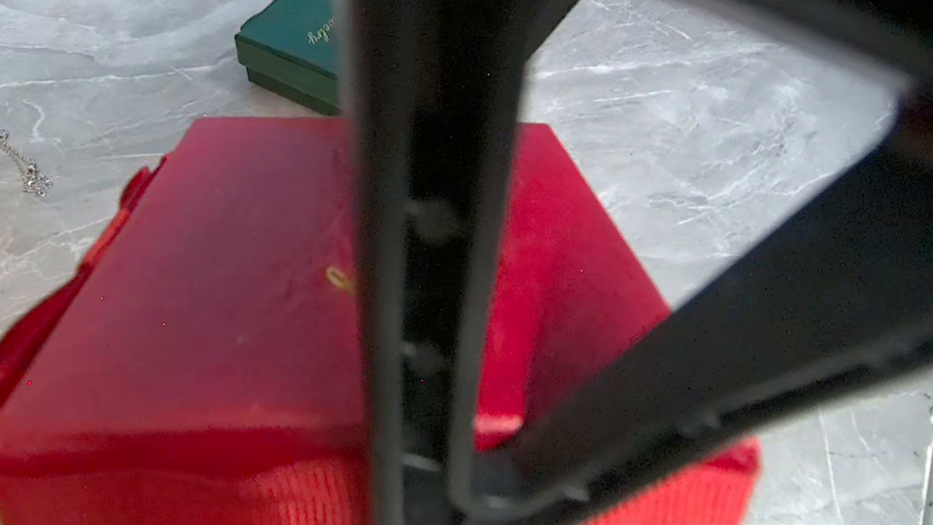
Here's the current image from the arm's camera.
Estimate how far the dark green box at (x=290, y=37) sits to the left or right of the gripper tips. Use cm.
5.6 cm left or so.

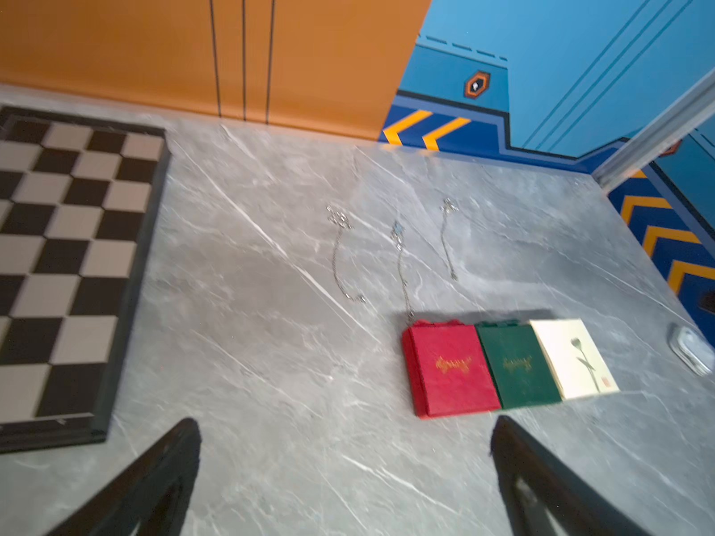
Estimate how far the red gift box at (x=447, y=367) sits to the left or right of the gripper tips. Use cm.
10.6 cm right or so.

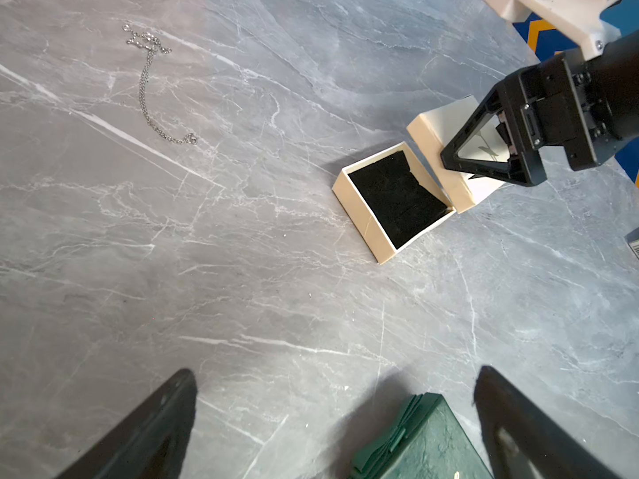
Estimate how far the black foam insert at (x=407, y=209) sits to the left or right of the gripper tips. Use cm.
6.5 cm right or so.

